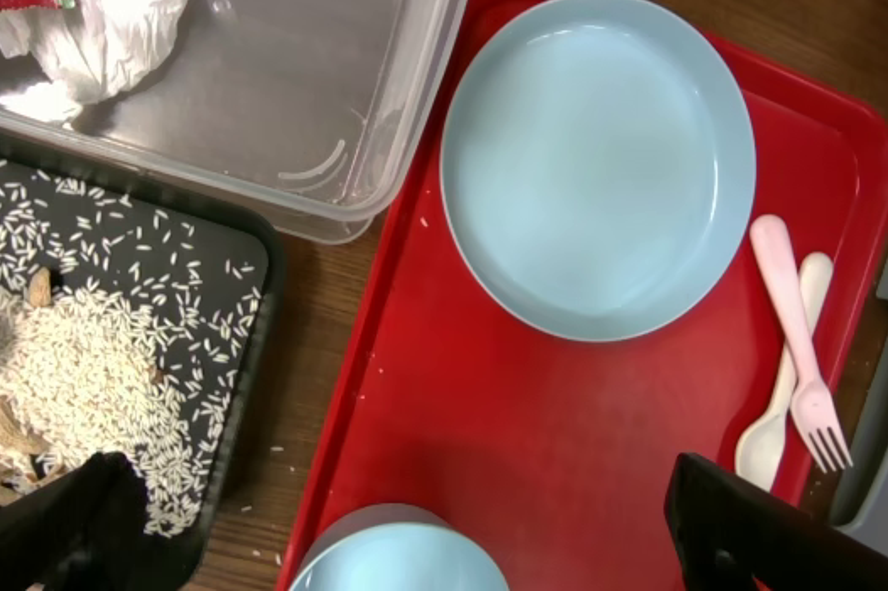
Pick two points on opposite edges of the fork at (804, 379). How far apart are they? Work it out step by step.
Actual span ≈ 16.2 cm
Opposite edges: (760, 217), (830, 470)
Span in pixels = √((830 − 760)² + (470 − 217)²) = 263 px
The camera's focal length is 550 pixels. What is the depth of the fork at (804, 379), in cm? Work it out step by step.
Depth = focal length × actual span / span in pixels = 550 × 16.2 / 263 = 33.9 cm
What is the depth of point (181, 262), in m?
0.276
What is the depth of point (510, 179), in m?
0.303
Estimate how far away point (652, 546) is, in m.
0.338
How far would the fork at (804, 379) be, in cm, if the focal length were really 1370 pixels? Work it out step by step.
Depth = focal length × actual span / span in pixels = 1370 × 16.2 / 263 = 84.4 cm
